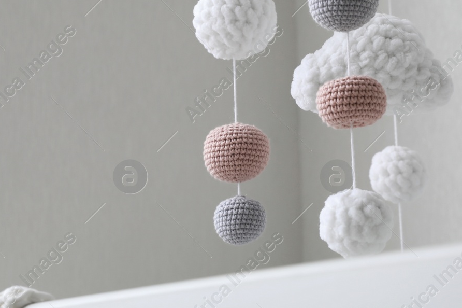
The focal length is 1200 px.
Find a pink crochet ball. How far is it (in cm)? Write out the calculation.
Location: (351, 102)
Endpoints: (317, 105), (386, 98)
Apparent span = √((386 - 317)² + (105 - 98)²) = 69 px
True span ≈ 4.2 cm
Depth = focal length · true span / apparent span = 1200 · 4.2 / 69 = 73.0 cm
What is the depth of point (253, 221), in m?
0.805
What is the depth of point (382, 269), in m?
0.563
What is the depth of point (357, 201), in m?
0.769
